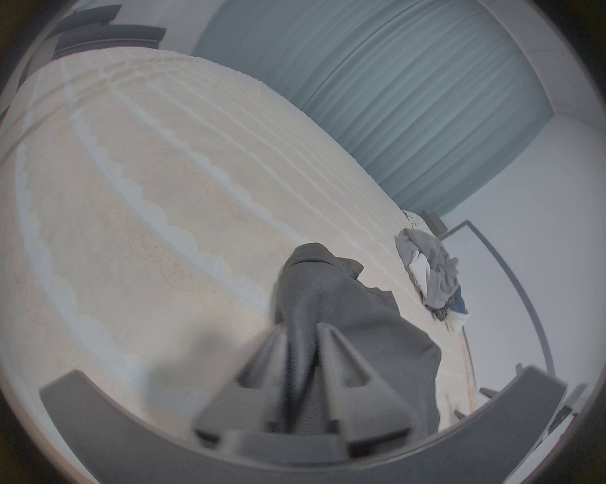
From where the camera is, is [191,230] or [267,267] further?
[267,267]

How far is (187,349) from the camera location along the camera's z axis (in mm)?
65

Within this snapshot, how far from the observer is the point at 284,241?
15.5 centimetres

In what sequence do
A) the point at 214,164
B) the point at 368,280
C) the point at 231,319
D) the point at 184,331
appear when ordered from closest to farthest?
the point at 184,331, the point at 231,319, the point at 214,164, the point at 368,280

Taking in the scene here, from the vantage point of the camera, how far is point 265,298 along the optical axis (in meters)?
0.112

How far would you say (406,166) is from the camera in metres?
1.264

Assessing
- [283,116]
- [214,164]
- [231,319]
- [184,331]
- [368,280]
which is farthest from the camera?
[283,116]

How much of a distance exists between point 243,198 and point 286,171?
0.115 m

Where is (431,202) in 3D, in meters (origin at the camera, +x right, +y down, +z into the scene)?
(1.306, -0.401, 1.361)

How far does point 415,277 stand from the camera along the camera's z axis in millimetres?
366

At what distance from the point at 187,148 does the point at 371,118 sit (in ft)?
5.086

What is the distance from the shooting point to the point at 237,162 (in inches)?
6.87

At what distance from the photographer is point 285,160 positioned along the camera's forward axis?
0.261 meters

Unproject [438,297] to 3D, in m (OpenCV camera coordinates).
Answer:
(0.341, 0.137, 0.326)

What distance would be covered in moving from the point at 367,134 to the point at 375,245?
1.370 metres

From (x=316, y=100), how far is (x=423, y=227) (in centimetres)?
136.0

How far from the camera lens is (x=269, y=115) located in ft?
1.239

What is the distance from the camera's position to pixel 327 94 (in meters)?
1.096

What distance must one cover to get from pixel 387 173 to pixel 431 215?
662 millimetres

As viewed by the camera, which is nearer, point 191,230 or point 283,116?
point 191,230

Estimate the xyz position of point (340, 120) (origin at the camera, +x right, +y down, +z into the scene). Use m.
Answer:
(0.329, -1.063, 1.205)

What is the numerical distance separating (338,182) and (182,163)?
1.133ft

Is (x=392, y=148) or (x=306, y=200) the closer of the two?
(x=306, y=200)
